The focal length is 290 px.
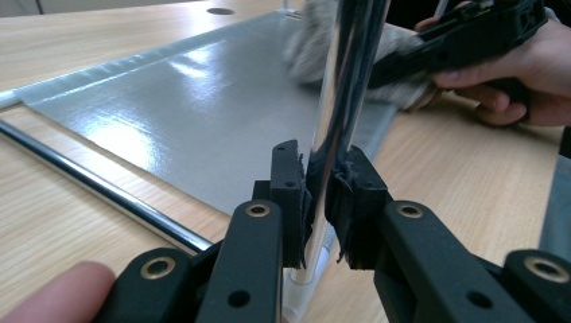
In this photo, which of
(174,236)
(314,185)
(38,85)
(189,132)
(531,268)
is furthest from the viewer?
(38,85)

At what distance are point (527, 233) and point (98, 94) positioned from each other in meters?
0.341

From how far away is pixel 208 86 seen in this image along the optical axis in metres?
0.290

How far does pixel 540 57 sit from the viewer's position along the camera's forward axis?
0.215 metres

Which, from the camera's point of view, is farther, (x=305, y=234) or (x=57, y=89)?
(x=57, y=89)

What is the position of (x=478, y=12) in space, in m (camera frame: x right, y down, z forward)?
(0.147, -0.113, 0.220)

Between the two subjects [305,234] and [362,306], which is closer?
[305,234]

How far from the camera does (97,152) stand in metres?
0.198

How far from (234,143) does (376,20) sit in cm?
16.7

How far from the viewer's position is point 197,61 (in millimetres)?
336

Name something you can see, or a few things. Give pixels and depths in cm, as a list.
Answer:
- chrome corner post (346, 88): 7.3 cm
- cloth (315, 38): 26.0 cm

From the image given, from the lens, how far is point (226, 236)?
0.065 metres

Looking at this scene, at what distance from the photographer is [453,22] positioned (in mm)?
252

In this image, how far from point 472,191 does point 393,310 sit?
175 mm

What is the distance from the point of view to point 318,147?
0.276ft

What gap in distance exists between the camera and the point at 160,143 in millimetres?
214

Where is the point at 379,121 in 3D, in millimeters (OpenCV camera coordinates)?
(86, -37, 267)

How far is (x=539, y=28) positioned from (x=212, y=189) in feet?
0.863
